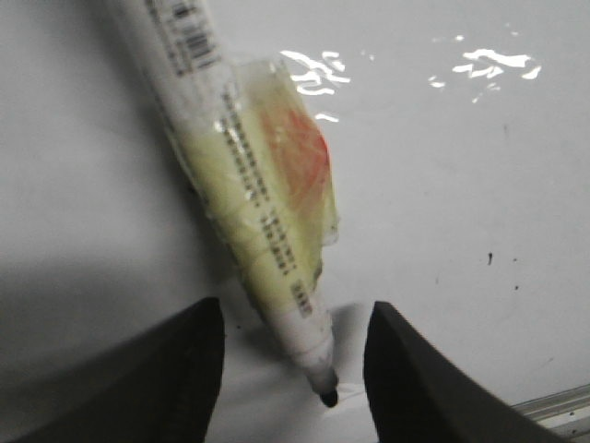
In the hand cam, gripper up or down to aim squarely at the marker at [249, 145]?
up

